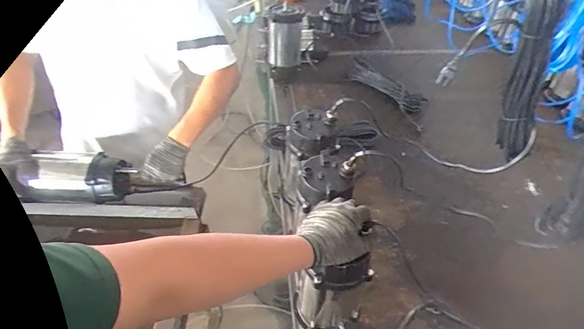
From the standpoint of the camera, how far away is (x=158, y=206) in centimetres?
101.5

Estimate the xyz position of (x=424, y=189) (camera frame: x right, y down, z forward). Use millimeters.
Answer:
(374, 71, 1135)

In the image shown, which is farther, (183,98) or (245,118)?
(245,118)

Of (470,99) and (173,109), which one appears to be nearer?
(173,109)

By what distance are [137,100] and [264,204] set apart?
119.6 centimetres

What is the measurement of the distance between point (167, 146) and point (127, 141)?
0.164 meters

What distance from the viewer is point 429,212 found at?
1.093 m

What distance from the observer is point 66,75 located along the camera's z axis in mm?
1097

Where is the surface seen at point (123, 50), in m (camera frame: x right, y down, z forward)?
(-0.427, -0.290, 1.019)

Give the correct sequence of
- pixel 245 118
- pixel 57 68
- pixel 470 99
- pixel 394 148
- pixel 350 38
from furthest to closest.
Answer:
pixel 245 118, pixel 350 38, pixel 470 99, pixel 394 148, pixel 57 68

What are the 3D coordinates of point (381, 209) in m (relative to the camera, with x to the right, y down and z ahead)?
(0.242, 0.121, 1.088)

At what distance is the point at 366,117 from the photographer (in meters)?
1.272

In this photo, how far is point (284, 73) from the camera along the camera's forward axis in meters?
1.467

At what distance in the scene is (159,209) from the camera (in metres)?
1.014

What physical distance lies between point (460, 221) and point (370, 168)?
0.283 metres

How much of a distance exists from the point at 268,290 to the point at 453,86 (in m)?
1.062

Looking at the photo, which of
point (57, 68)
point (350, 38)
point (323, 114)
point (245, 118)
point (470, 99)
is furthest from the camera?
point (245, 118)

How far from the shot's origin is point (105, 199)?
1.010m

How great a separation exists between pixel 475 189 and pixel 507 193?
102 mm

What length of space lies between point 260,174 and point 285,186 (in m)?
1.092

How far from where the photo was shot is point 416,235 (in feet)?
3.415

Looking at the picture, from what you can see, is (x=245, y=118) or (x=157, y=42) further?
(x=245, y=118)

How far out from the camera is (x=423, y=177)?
1145 millimetres
